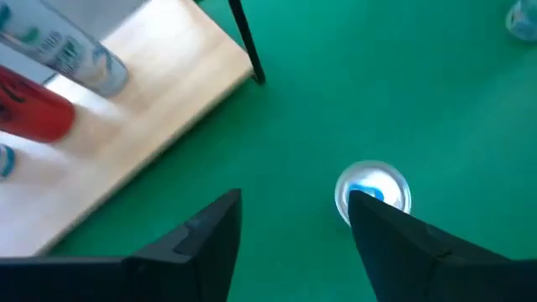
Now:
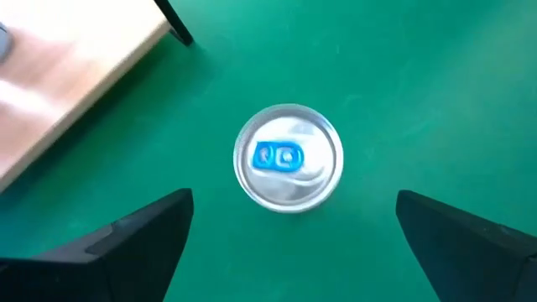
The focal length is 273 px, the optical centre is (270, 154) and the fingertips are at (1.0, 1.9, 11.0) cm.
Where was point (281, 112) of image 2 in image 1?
[367, 167]
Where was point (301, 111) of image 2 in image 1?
[380, 167]
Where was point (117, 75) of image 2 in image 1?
[208, 108]
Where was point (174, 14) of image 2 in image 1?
[256, 57]
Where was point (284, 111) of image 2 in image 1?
[368, 165]
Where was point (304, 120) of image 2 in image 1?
[384, 174]
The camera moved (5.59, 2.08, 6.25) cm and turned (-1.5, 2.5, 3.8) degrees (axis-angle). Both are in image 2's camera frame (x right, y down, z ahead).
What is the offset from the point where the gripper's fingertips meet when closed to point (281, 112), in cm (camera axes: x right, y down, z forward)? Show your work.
In image 1: (367, 167)
Lens distortion: small
Without the rotation = (367, 167) rotated by (1.5, -2.5, -3.8) degrees = (354, 154)
Parallax in x = 354 − 281 = 73 px
Pixels from centre = 354 − 270 = 84 px
Depth = (focal length × move right − pixels from centre × move ahead) ÷ parallax = (273 × 5.59 − 84 × 6.25) ÷ 73 = (1526.07 − 525) ÷ 73 = 1001.07 ÷ 73 = 13.7 cm
Right of the camera = (x − centre x) × depth ÷ focal length = (281 − 270) × 13.7 ÷ 273 = 0.6 cm
Down from the camera = (y − centre y) × depth ÷ focal length = (112 − 154) × 13.7 ÷ 273 = -2.1 cm
Offset = (right, down, depth) − fingertips = (0.6, -2.1, 13.7) − (1.0, 1.9, 11.0) = (-0.4, -4.0, 2.7) cm
Between the fingers? no
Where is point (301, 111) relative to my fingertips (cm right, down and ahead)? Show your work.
In image 1: (380, 167)
Lens distortion: small
Without the rotation = (380, 167) rotated by (1.5, -2.5, -3.8) degrees = (367, 153)
Parallax in x = 367 − 301 = 66 px
Pixels from centre = 367 − 270 = 97 px
Depth = (focal length × move right − pixels from centre × move ahead) ÷ parallax = (273 × 5.59 − 97 × 6.25) ÷ 66 = (1526.07 − 606.25) ÷ 66 = 919.82 ÷ 66 = 13.9 cm
Right of the camera = (x − centre x) × depth ÷ focal length = (301 − 270) × 13.9 ÷ 273 = 1.6 cm
Down from the camera = (y − centre y) × depth ÷ focal length = (111 − 154) × 13.9 ÷ 273 = -2.2 cm
Offset = (right, down, depth) − fingertips = (1.6, -2.2, 13.9) − (1.0, 1.9, 11.0) = (0.6, -4.1, 2.9) cm
Between the fingers? no
